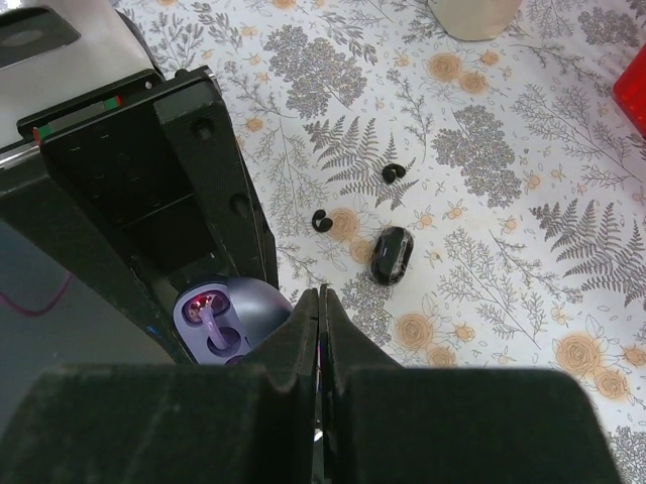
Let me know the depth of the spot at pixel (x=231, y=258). Roughly 15.7 cm from the viewpoint.
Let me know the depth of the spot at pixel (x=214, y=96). Roughly 13.1 cm from the viewpoint.
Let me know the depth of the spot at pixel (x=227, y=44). Roughly 53.6 cm from the viewpoint.
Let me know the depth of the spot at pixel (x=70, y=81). Roughly 12.7 cm from the viewpoint.
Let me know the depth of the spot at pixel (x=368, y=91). Roughly 49.8 cm from the viewpoint.
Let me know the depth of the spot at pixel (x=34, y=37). Roughly 10.7 cm from the viewpoint.
